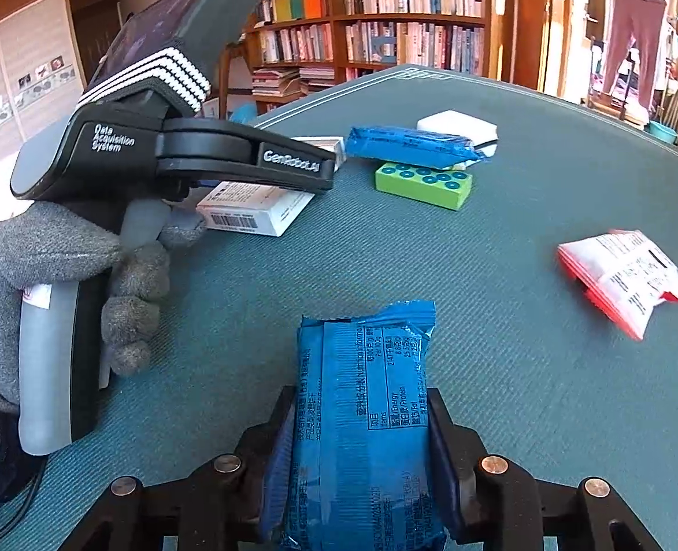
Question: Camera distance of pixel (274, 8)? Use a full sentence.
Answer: Seen from the camera, pixel (274, 8) lies at a depth of 170.0cm.

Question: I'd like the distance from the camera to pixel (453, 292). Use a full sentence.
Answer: Pixel (453, 292) appears at a camera distance of 16.7cm.

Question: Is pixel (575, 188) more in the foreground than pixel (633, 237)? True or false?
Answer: false

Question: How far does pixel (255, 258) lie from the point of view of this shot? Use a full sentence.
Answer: Pixel (255, 258) appears at a camera distance of 20.4cm.

